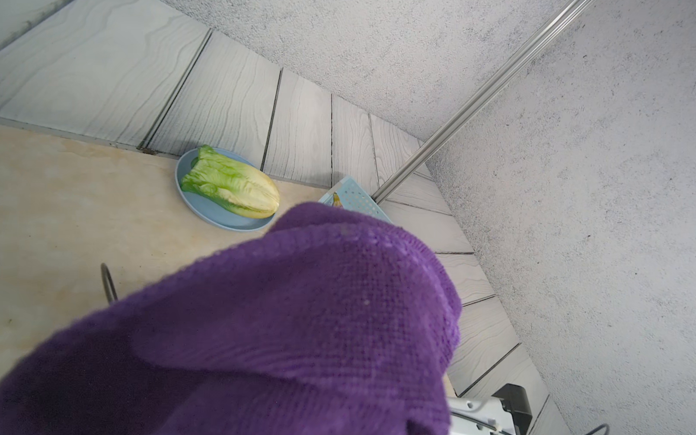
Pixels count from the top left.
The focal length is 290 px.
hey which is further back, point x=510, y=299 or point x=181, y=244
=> point x=510, y=299
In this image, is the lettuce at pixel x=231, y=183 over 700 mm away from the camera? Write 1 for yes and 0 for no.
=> 0
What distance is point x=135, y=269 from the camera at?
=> roughly 457 mm
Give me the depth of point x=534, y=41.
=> roughly 687 mm
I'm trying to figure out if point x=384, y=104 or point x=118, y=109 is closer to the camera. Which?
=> point x=118, y=109
